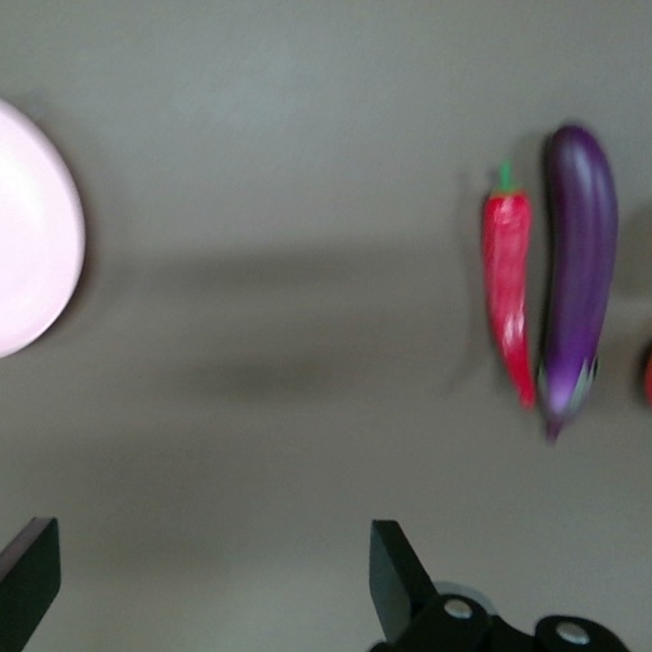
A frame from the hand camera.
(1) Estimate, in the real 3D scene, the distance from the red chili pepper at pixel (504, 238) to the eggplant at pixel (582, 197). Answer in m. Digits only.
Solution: 0.056
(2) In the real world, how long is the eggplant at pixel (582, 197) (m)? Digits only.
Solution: 0.220
